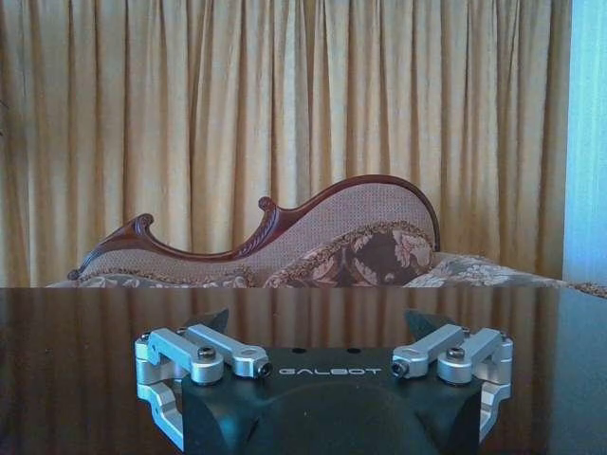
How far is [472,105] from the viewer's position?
2302mm

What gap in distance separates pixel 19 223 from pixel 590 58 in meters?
3.18

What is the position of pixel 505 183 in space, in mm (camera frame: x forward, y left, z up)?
(2327, -1303, 297)

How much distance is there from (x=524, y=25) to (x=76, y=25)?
2704 mm

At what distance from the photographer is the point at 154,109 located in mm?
2206

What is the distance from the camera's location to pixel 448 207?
2.31 meters

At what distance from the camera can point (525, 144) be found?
2318 mm

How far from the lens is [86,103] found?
7.149ft

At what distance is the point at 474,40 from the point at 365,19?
27.19 inches

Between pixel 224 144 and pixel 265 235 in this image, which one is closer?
pixel 265 235

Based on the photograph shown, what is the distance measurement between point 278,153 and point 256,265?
836 millimetres

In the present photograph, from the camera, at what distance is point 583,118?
5.861 feet

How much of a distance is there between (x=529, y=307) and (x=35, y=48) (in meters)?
2.75

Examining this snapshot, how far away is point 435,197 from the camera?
228.0 centimetres

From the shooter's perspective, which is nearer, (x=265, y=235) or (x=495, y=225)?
(x=265, y=235)

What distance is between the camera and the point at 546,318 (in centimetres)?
40.6

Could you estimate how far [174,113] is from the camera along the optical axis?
220.0cm

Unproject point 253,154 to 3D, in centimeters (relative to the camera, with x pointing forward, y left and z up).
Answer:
(223.3, 27.5, 45.4)

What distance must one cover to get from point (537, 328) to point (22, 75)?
9.063ft

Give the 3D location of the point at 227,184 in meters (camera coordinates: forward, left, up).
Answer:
(2.235, 0.435, 0.277)

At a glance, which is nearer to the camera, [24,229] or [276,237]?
[276,237]
